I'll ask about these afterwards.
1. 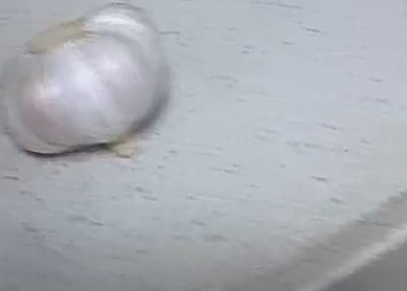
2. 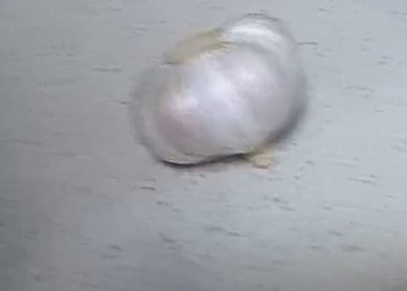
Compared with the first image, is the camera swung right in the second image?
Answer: no
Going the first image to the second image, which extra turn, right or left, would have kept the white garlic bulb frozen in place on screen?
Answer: right
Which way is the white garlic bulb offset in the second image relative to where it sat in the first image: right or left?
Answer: right
